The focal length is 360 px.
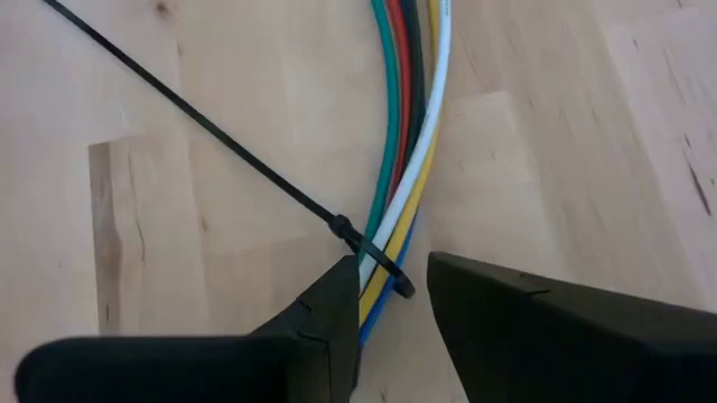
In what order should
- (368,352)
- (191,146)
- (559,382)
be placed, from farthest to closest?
(191,146) → (368,352) → (559,382)

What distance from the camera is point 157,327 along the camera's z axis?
13.8 centimetres

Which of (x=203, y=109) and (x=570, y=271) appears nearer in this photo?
(x=570, y=271)

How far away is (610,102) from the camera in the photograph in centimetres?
14.3

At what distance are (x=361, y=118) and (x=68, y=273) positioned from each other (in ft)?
0.438

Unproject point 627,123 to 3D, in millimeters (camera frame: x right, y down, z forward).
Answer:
(105, -31, 140)

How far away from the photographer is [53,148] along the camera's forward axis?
15.5 cm

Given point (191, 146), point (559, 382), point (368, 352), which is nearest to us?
point (559, 382)

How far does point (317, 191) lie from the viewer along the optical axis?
144mm

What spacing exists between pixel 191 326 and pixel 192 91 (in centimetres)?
9.7

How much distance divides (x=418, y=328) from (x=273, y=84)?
11.4 centimetres

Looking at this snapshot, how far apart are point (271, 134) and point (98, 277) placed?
0.293 ft

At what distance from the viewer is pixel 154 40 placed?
6.37 inches

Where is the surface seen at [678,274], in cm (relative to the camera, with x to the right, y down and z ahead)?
(11.4, 2.5, 12.8)

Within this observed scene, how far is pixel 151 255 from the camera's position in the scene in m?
0.144

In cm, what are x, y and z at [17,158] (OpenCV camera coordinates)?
(-14.8, -2.0, 15.6)

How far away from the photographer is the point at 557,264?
132 mm

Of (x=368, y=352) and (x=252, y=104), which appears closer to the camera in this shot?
(x=368, y=352)

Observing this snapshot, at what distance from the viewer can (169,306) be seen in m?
0.139

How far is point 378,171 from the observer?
0.144 m

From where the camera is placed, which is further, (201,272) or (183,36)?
(183,36)

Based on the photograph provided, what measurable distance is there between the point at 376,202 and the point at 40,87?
160mm

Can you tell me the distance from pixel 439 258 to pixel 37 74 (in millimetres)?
194
